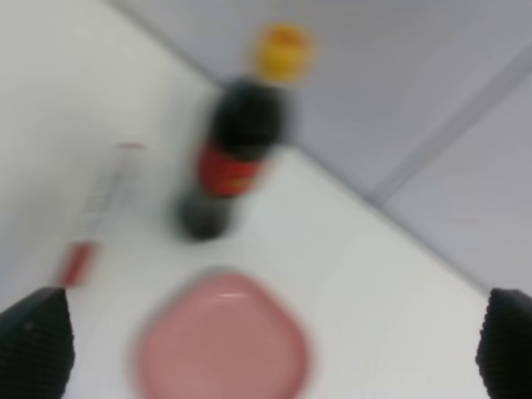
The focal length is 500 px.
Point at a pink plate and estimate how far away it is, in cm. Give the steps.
Position in the image: (220, 345)
Opposite edges: (144, 336), (303, 336)
Size in the image = 303 - 144 = 159 px
Real size ≈ 13.9 cm
Distance from the camera = focal length * real size / size in the image = 500 * 13.9 / 159 = 43.7 cm
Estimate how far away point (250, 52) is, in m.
0.507
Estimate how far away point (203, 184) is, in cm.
38.4
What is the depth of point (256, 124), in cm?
31.1
